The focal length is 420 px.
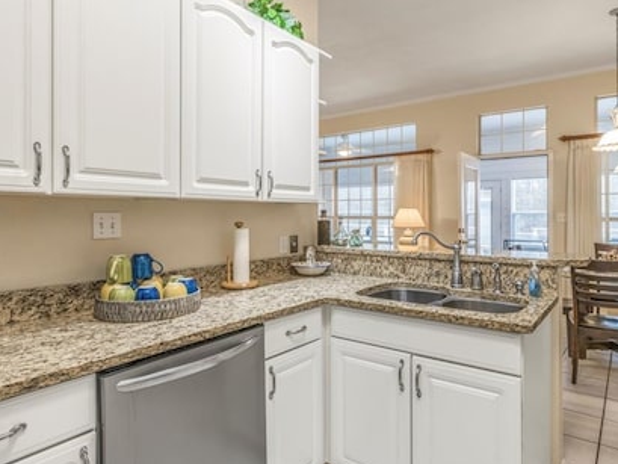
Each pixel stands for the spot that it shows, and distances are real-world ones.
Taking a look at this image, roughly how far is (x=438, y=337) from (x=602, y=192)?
4157mm

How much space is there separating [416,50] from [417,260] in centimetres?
284

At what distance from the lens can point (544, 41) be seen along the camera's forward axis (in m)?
3.86

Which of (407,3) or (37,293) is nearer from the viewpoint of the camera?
(37,293)

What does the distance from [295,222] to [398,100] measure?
13.5ft

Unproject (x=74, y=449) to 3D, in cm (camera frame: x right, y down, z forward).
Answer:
(-59, 55, 112)

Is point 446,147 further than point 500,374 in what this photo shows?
Yes

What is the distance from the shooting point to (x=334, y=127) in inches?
280

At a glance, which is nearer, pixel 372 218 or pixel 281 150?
pixel 281 150

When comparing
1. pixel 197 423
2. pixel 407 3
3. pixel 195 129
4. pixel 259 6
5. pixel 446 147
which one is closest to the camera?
pixel 197 423

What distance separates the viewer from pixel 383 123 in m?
6.47

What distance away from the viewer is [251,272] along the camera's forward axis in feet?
7.93

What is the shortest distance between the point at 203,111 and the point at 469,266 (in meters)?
1.46

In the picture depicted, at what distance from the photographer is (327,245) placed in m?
2.81

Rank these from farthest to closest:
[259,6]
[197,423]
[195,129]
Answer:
[259,6] > [195,129] > [197,423]

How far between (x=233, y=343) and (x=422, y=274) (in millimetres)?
1176

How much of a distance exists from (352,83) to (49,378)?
500 cm

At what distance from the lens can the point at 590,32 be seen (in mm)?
3625

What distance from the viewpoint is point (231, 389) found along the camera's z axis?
1.47m

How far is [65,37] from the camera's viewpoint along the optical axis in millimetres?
1351

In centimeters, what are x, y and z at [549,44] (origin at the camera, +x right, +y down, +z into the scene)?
(238, -185, 392)

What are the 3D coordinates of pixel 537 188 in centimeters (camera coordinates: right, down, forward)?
(350, -67, 613)

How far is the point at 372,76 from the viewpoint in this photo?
5.03 meters
